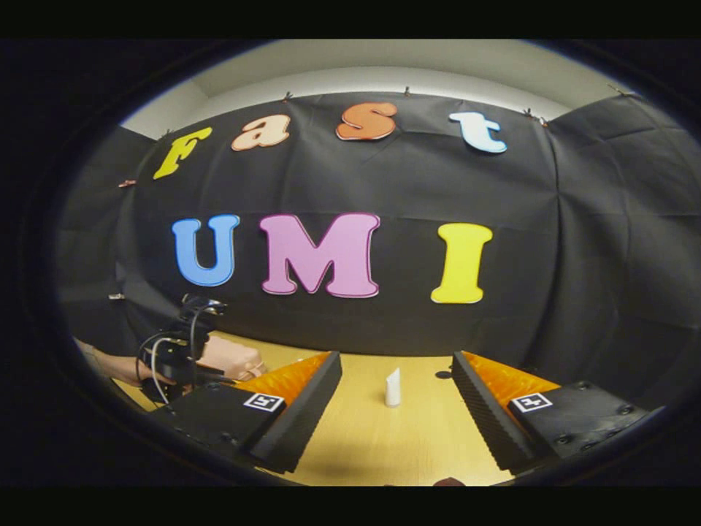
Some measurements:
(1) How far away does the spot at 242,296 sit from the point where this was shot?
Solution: The depth is 0.743 m.
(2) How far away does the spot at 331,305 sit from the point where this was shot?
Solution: The depth is 0.683 m.
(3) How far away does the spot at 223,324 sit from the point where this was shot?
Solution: The depth is 0.781 m.
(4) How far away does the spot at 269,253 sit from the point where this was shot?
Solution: The depth is 0.688 m.
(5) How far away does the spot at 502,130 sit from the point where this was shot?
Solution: The depth is 0.498 m.
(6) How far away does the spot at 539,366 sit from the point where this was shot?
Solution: The depth is 0.465 m.
